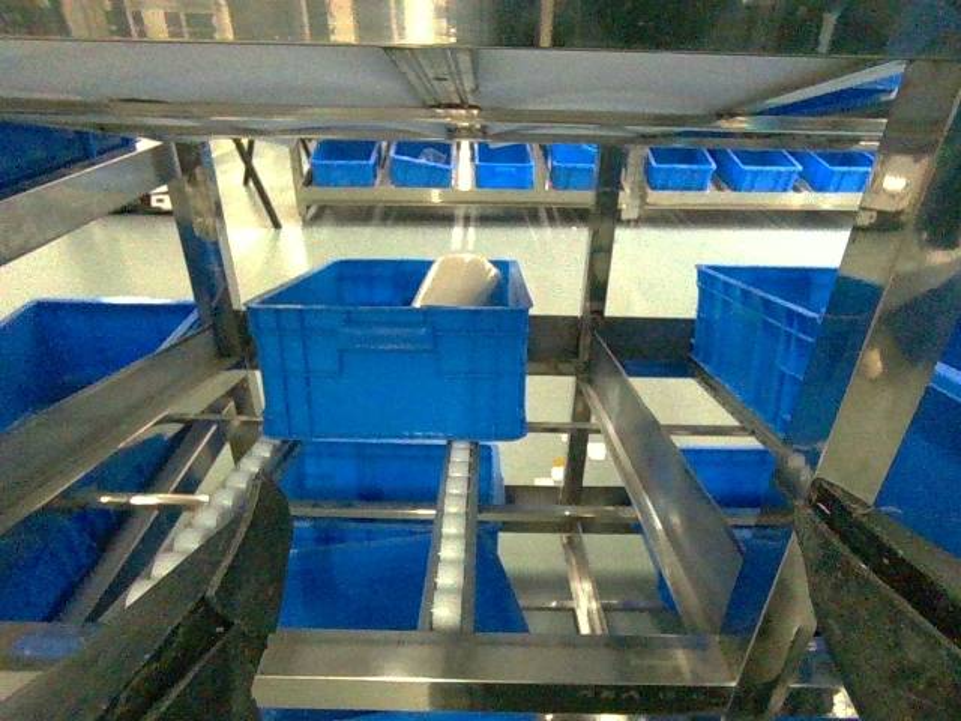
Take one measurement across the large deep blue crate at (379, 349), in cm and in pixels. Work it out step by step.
True size ≈ 30.1 cm
Endpoints: (259, 349), (526, 349)
Size in the image = 526 − 259 = 267 px
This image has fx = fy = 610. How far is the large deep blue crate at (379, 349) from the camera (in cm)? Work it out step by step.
Depth = focal length × true size ÷ size in the image = 610 × 30.1 ÷ 267 = 68.8 cm
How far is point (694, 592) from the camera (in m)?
0.518
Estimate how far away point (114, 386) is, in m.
0.774
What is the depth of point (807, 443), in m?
0.323
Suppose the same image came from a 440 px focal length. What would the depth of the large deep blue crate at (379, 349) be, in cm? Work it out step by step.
Depth = focal length × true size ÷ size in the image = 440 × 30.1 ÷ 267 = 49.6 cm
